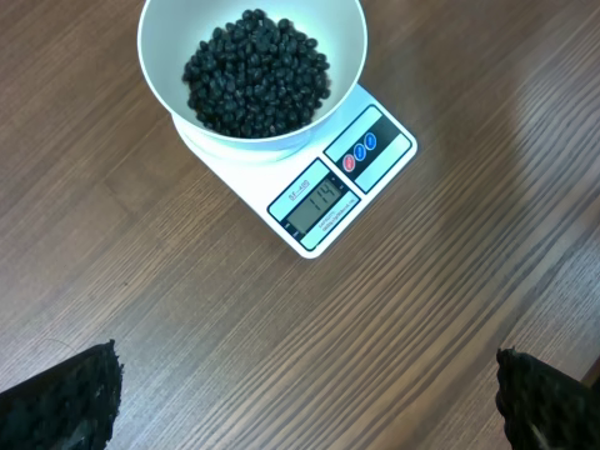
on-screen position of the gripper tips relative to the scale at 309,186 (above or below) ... below
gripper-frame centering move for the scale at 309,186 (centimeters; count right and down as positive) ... [-1, 6]
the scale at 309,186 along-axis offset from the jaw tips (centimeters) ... 27
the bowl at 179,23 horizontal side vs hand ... left
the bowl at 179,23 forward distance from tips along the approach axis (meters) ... 0.29
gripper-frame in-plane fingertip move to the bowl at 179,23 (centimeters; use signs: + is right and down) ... [-11, -8]
